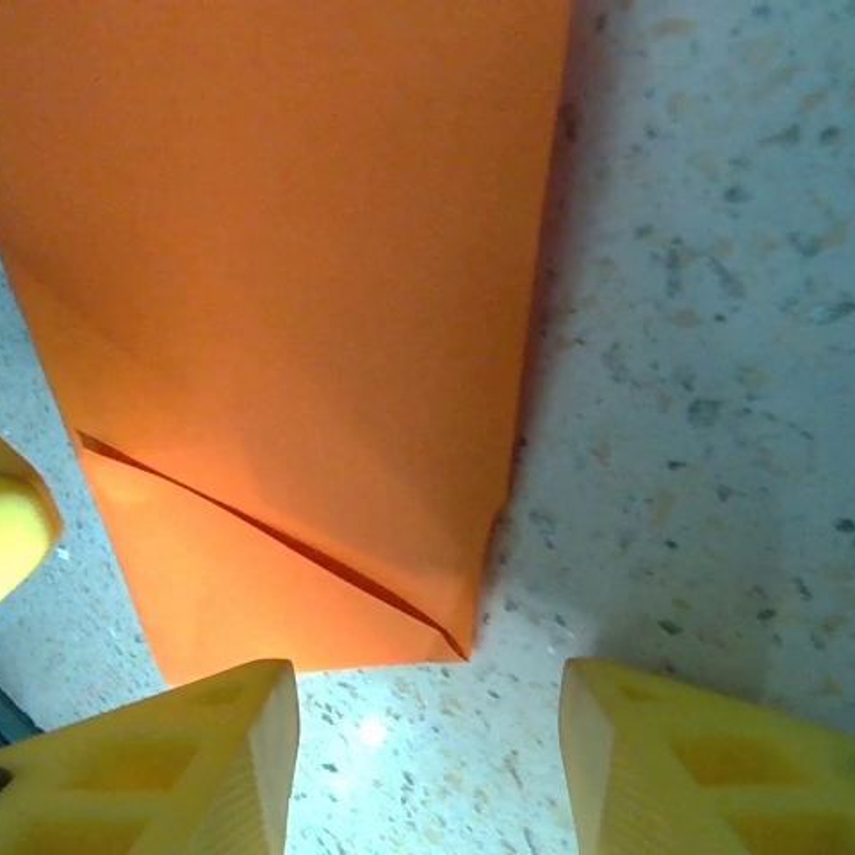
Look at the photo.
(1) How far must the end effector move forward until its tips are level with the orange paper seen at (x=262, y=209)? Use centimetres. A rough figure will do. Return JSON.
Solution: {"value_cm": 4}
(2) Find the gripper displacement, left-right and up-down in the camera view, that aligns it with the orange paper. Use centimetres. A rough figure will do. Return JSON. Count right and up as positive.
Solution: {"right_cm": -2, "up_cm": 6}
